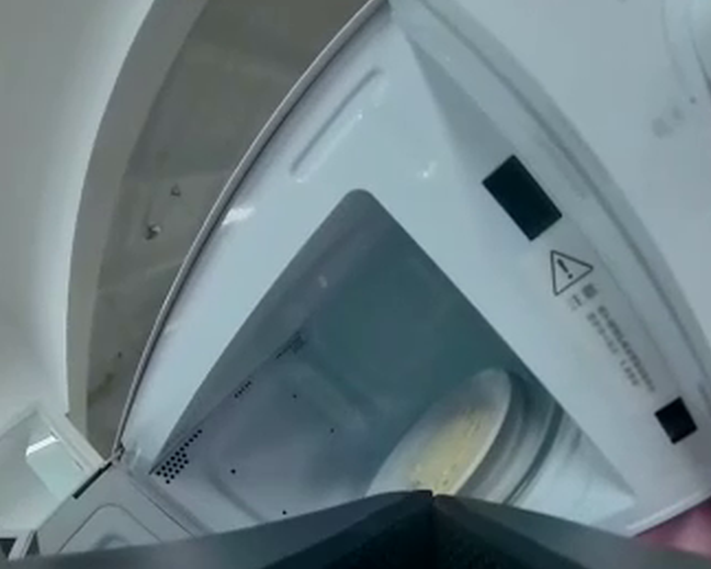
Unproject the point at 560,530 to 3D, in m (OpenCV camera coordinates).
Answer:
(0.048, 0.061, 0.057)

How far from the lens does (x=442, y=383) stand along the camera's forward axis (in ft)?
1.282

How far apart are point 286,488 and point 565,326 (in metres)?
0.325

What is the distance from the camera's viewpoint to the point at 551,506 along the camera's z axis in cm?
12.8

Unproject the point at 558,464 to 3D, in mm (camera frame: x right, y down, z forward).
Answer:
(108, 99, 142)

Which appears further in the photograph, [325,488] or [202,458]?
[325,488]

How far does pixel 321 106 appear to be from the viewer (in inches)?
3.70

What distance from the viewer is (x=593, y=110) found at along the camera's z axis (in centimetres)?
4.4

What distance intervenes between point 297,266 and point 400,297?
0.863ft

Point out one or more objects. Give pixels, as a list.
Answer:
- plate (450, 442)

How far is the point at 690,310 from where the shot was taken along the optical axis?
4.5 cm

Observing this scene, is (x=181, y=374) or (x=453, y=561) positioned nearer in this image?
(x=453, y=561)

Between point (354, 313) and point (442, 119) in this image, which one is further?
point (354, 313)

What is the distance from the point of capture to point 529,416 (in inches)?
7.19

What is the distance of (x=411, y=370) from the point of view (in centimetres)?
40.1

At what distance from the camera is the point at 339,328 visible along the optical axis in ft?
1.380

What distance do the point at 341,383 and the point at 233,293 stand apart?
0.343 meters

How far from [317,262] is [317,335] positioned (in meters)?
0.317
